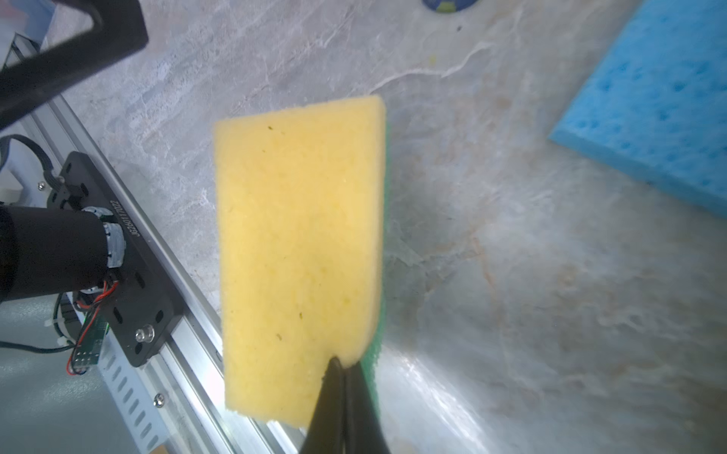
The surface at (477,74) sits 13 cm from the camera.
In camera coordinates, the surface at (346,394) has a depth of 7 cm.
As far as I can tell, the surface at (323,260) is 9 cm from the camera.
Measured from the camera, the surface at (357,198) is 8 cm away.
The distance between the lens and the surface at (566,294) is 12 cm.
The range from the camera to the surface at (491,170) is 13 cm.
Measured from the camera, the surface at (104,330) is 23 cm away.
Measured point to point, the surface at (566,294) and the surface at (491,170) are 6 cm apart.
